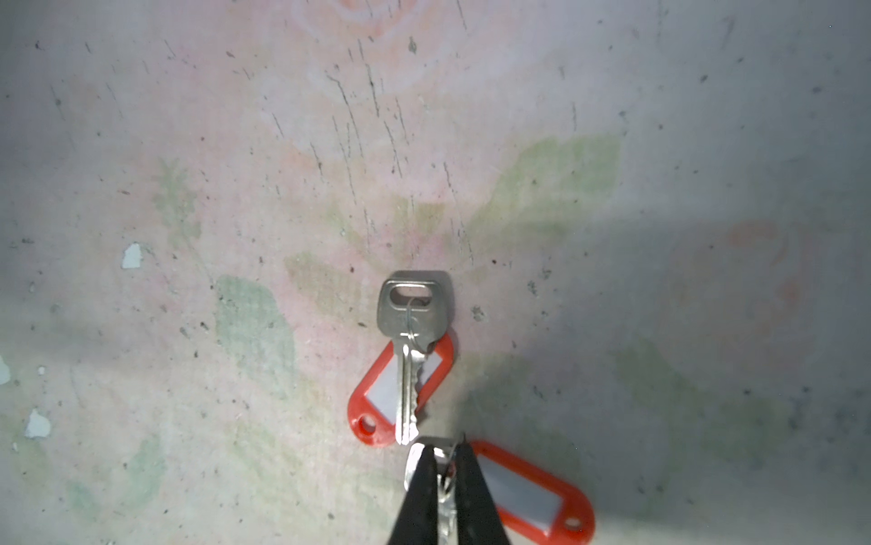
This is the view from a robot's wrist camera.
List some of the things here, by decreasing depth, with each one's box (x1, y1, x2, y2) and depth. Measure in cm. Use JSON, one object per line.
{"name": "red key tag", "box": [347, 334, 454, 447], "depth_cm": 11.0}
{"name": "silver metal key", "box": [377, 276, 448, 445], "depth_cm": 10.0}
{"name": "red key tag", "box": [471, 441, 595, 545], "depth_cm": 9.9}

